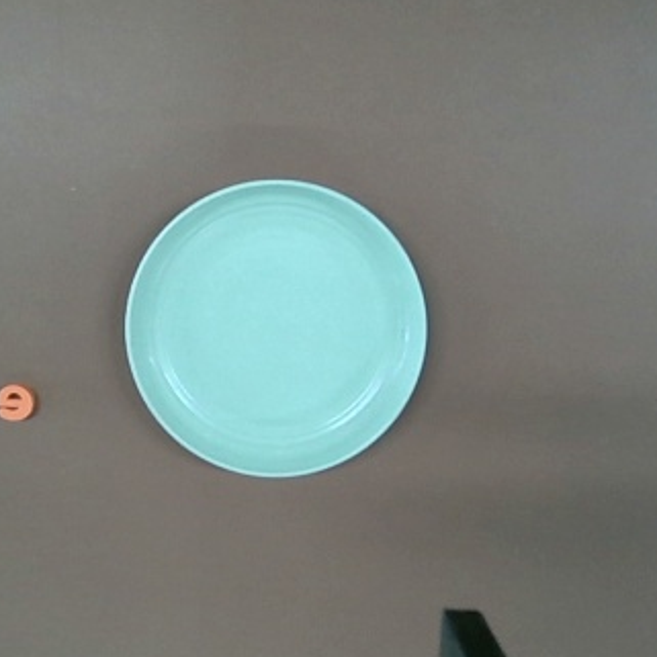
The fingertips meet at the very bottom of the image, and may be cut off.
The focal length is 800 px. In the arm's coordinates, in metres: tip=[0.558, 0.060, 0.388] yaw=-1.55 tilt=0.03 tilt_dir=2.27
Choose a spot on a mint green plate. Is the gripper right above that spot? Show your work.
Mint green plate: at (277, 326)
Spot straight below the gripper: (260, 349)
Error right in the image ≈ 0.011 m
Error up in the image ≈ 0.016 m
Image right, in the arm's axes = (cos(yaw), sin(yaw)) = (cos(-1.55), sin(-1.55)) = (0.021, -1.000)
Image up, in the arm's axes = (-sin(yaw), cos(yaw)) = (1.000, 0.021)
Move = error right × image right + error up × image up = 0.011 × (0.021, -1.000) + 0.016 × (1.000, 0.021) = (0.016, -0.011) m
New position = tip + move = (0.558, 0.060) + (0.016, -0.011) = (0.574, 0.049) m
Length of the move = √(0.016² + (-0.011)²) = 0.019 m
Lined up (within 0.02 m)? 0.019 < 0.02, so yes
